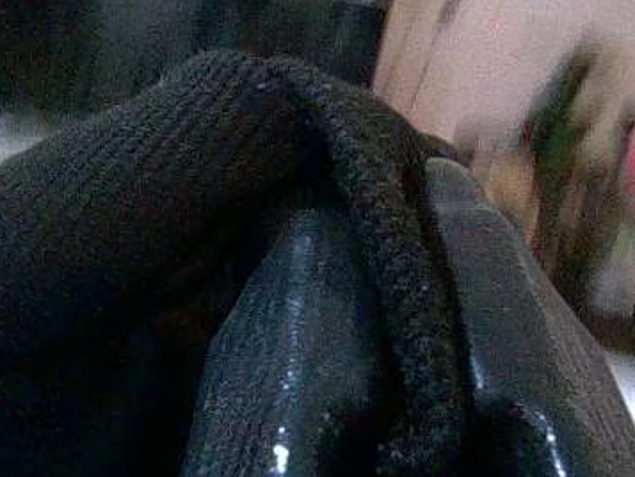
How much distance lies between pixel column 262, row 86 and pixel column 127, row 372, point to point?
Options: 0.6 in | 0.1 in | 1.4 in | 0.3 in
1.4 in
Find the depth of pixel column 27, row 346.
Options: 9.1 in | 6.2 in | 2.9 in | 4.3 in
2.9 in
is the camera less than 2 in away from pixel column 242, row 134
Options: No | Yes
No
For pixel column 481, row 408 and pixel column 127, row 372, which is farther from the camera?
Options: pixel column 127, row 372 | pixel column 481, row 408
pixel column 127, row 372
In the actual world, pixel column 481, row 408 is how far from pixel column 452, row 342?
0.2 in.
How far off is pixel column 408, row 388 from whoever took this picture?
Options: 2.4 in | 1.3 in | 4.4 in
2.4 in
